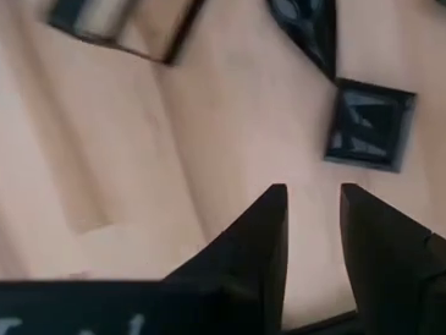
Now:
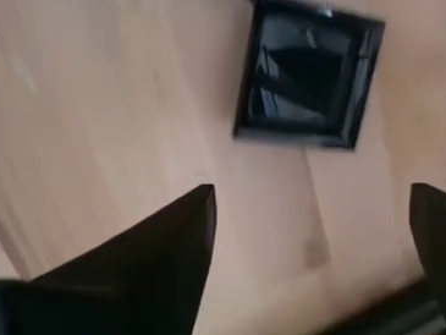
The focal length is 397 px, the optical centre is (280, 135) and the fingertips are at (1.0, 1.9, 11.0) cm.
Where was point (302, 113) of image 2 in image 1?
[366, 148]
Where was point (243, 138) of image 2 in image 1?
[330, 161]
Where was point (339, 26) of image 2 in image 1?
[389, 95]
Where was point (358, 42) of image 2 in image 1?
[402, 105]
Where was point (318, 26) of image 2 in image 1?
[376, 96]
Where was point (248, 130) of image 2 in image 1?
[333, 156]
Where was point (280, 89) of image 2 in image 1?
[353, 133]
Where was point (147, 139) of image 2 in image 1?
[275, 158]
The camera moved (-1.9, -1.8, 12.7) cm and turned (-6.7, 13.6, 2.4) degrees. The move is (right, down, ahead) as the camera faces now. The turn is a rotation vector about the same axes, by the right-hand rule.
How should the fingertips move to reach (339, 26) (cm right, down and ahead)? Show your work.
Same point in image 1: (389, 95)
Lens distortion: small
Corrected for the turn = (389, 95) rotated by (6.7, -13.6, -2.4) degrees = (290, 47)
Shift in x = 290 - 339 = -49 px
Pixels from centre = 290 - 280 = 10 px
Depth = (focal length · move right - pixels from centre · move ahead) / shift = (397 · (-1.9) - 10 · 12.7) / (-49) = (-754.3 - 127) / (-49) = -881.3 / (-49) = 18.0 cm
Right of the camera = (x - centre x) · depth / focal length = (339 - 280) · 18.0 / 397 = 2.7 cm
Down from the camera = (y - centre y) · depth / focal length = (26 - 135) · 18.0 / 397 = -4.9 cm
From the fingertips = (right, down, depth) - fingertips = (2.7, -4.9, 18.0) - (1.0, 1.9, 11.0) = (1.7, -6.8, 7.0) cm
Between the fingers? no
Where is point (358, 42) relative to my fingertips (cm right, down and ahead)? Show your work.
Same point in image 1: (402, 105)
Lens distortion: small
Corrected for the turn = (402, 105) rotated by (6.7, -13.6, -2.4) degrees = (303, 57)
Shift in x = 303 - 358 = -55 px
Pixels from centre = 303 - 280 = 23 px
Depth = (focal length · move right - pixels from centre · move ahead) / shift = (397 · (-1.9) - 23 · 12.7) / (-55) = (-754.3 - 292.1) / (-55) = -1046.4 / (-55) = 19.0 cm
Right of the camera = (x - centre x) · depth / focal length = (358 - 280) · 19.0 / 397 = 3.7 cm
Down from the camera = (y - centre y) · depth / focal length = (42 - 135) · 19.0 / 397 = -4.5 cm
From the fingertips = (right, down, depth) - fingertips = (3.7, -4.5, 19.0) - (1.0, 1.9, 11.0) = (2.7, -6.4, 8.0) cm
Between the fingers? no
